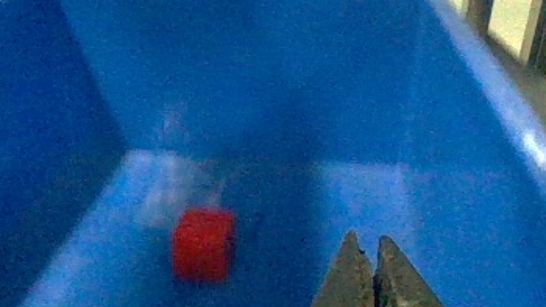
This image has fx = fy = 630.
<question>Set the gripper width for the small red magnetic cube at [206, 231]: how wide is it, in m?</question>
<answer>For the small red magnetic cube at [206, 231], the width is 0.040 meters.</answer>
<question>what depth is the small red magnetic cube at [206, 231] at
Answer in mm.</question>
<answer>The estimated depth of the small red magnetic cube at [206, 231] from the camera is 427 millimeters.</answer>
